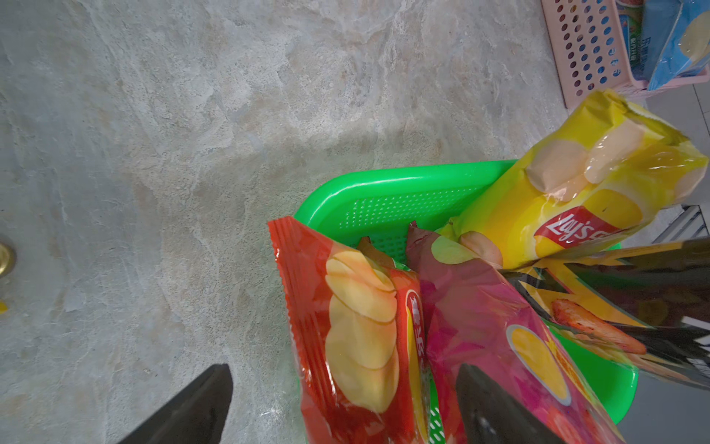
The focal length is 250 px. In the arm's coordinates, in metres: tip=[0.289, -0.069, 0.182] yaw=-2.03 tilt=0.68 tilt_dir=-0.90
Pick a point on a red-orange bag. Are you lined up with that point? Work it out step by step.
Red-orange bag: pixel (353, 302)
Where the gripper would land if lowered vertically: (344, 371)
Error right in the image ~ 0.004 m
Error up in the image ~ 0.024 m
Image right, in the arm's axes = (cos(yaw), sin(yaw)) = (cos(-2.03), sin(-2.03)) = (-0.443, -0.896)
Image up, in the arm's axes = (-sin(yaw), cos(yaw)) = (0.896, -0.443)
Move = error right * image right + error up * image up = 0.004 * (-0.443, -0.896) + 0.024 * (0.896, -0.443) = (0.020, -0.014) m
New position = tip + move = (0.289, -0.069) + (0.020, -0.014) = (0.309, -0.083) m
Length of the move = sqrt(0.020**2 + (-0.014)**2) = 0.024 m
Lined up (within 0.02 m)? 0.024 >= 0.02, so no
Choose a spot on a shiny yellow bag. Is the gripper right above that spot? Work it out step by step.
Shiny yellow bag: pixel (617, 165)
Where the gripper would land if lowered vertically: (344, 371)
Error right in the image ~ 0.207 m
Error up in the image ~ 0.105 m
Image right, in the arm's axes = (cos(yaw), sin(yaw)) = (cos(-2.03), sin(-2.03)) = (-0.443, -0.896)
Image up, in the arm's axes = (-sin(yaw), cos(yaw)) = (0.896, -0.443)
Move = error right * image right + error up * image up = 0.207 * (-0.443, -0.896) + 0.105 * (0.896, -0.443) = (0.002, -0.232) m
New position = tip + move = (0.289, -0.069) + (0.002, -0.232) = (0.291, -0.301) m
Length of the move = sqrt(0.002**2 + (-0.232)**2) = 0.232 m
Lined up (within 0.02 m)? 0.232 >= 0.02, so no
